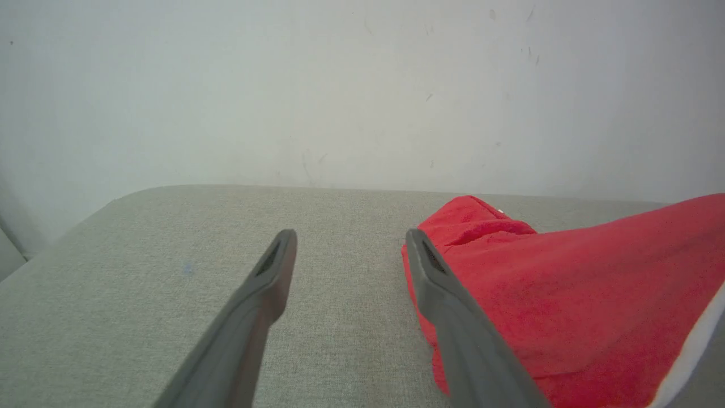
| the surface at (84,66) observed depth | 48.0 centimeters |
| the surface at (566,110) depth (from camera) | 51.5 centimeters |
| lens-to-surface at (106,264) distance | 27.7 centimeters |
